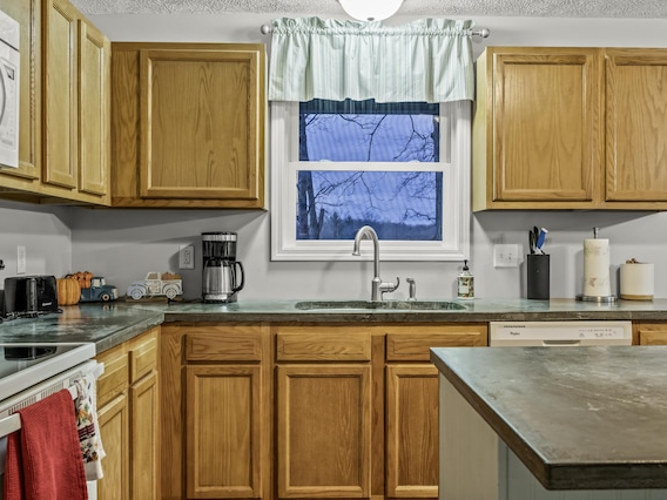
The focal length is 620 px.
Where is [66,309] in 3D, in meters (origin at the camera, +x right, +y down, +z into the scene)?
(-1.20, 0.27, 2.78)

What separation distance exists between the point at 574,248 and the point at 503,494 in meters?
2.54

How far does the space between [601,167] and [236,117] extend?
1785 mm

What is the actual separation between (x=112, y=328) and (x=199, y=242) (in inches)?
48.0

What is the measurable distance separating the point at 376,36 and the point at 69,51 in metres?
1.52

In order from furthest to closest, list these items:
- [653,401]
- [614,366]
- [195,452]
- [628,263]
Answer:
[628,263] > [195,452] > [614,366] > [653,401]

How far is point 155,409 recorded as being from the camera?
252 cm

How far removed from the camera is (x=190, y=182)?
2.94m

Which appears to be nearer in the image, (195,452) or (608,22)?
(195,452)

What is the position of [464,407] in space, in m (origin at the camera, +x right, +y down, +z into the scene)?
(0.29, 0.35, 1.35)

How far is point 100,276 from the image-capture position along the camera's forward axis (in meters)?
3.25

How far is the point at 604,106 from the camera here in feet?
9.83

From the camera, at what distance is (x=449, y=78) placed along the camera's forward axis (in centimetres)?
319

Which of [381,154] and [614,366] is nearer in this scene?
[614,366]

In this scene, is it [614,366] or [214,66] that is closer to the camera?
[614,366]

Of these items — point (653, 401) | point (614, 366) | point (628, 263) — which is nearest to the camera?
point (653, 401)

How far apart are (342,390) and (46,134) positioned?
154cm

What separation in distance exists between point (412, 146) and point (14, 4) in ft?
6.64

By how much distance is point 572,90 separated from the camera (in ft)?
9.84

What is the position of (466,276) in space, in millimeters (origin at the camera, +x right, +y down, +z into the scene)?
(698, 138, 3225)

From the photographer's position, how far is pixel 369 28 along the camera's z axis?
10.5 ft

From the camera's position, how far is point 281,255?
3280 mm

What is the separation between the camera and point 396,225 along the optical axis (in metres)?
3.38
